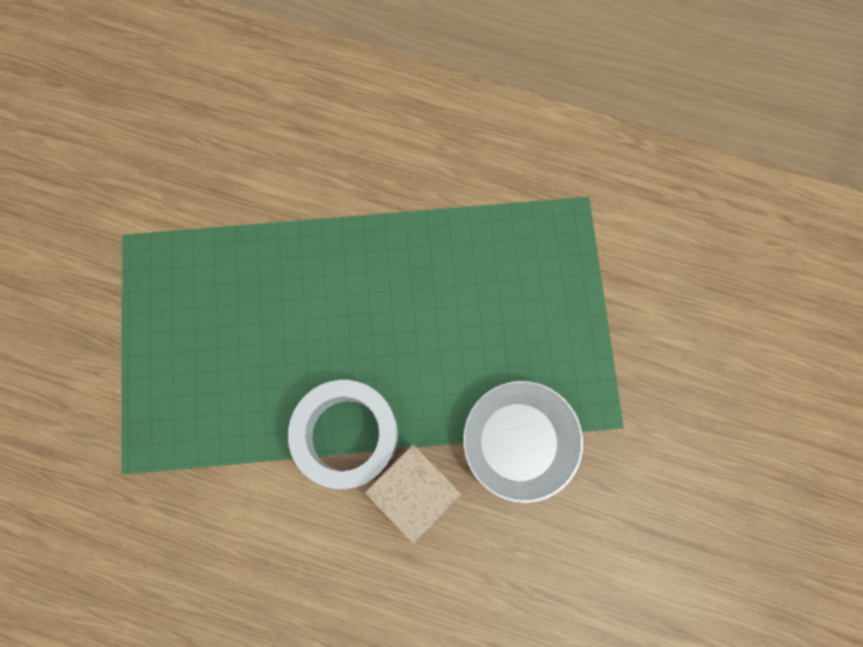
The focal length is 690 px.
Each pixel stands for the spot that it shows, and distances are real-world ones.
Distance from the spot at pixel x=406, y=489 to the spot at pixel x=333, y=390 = 12.8 centimetres
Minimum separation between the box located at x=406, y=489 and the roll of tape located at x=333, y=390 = 0.5 centimetres
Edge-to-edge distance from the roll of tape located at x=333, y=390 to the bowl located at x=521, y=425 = 7.0 centimetres
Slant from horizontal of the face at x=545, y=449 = 0 degrees
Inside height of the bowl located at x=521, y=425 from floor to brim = 3.2 centimetres
